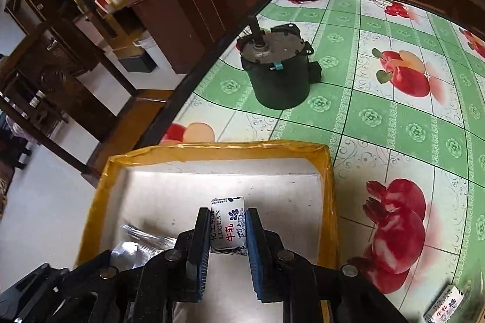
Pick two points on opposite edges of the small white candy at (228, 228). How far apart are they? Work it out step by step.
Real size ~ 3.2 cm
Edge pixels: (228, 197), (228, 252)
Apparent size = 252 - 197 = 55 px
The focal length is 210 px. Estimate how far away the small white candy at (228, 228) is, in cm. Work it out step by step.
Distance = focal length * real size / apparent size = 210 * 3.2 / 55 = 12.2 cm
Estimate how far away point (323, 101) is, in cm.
18.5
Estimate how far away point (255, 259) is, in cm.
8.0
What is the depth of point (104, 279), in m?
0.061
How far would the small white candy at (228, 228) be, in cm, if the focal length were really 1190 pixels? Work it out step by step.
Distance = focal length * real size / apparent size = 1190 * 3.2 / 55 = 69.2 cm
